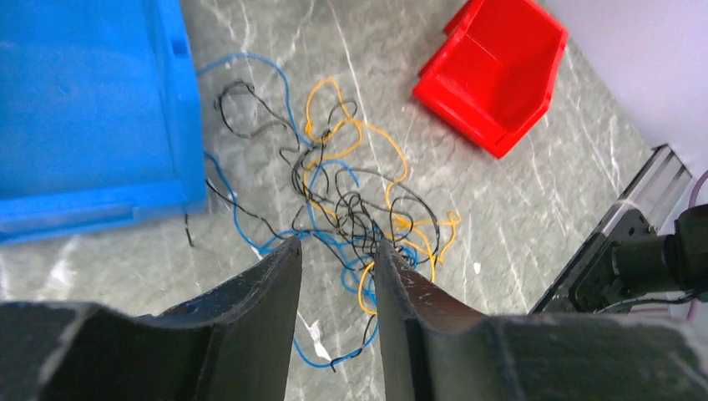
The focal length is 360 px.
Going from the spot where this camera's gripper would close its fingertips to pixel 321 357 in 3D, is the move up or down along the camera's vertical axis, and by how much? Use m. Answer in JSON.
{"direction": "down", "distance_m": 0.103}

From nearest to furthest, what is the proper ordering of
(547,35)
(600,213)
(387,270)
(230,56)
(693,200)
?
1. (387,270)
2. (230,56)
3. (547,35)
4. (600,213)
5. (693,200)

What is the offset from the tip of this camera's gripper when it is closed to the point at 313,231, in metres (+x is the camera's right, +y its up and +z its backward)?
(-0.028, -0.007, -0.158)

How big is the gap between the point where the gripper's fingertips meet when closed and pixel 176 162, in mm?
156

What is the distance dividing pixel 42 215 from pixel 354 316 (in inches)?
8.58

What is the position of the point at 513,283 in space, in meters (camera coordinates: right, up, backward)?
(0.167, -0.084, -0.375)

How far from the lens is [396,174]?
0.359 meters

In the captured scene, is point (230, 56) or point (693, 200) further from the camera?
point (693, 200)

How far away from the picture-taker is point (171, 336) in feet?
0.142

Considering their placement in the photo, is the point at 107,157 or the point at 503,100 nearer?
the point at 107,157

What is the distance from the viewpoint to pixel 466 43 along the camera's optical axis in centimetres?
45.8

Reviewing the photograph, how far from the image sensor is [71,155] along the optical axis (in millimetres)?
250

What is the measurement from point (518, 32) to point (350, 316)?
38.8 cm

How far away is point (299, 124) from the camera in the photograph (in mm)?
333

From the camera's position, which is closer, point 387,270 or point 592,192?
point 387,270

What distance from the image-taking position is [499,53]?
1.527 ft

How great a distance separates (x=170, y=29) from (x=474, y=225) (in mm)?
315

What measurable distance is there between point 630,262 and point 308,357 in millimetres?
374

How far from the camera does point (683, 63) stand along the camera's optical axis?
52.0cm

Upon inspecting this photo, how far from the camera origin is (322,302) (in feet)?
0.960

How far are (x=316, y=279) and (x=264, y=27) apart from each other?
0.247 meters

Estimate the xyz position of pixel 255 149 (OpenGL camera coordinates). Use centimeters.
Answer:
(-8.4, 4.6, -30.9)

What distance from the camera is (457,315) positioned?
0.073 meters

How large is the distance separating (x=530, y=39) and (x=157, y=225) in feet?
1.488

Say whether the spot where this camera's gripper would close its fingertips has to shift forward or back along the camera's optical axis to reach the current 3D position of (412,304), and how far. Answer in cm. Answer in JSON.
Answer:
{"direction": "back", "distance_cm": 6.8}

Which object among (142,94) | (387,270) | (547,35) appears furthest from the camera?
(547,35)

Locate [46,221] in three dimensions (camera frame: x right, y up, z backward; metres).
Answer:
(-0.169, -0.010, -0.196)
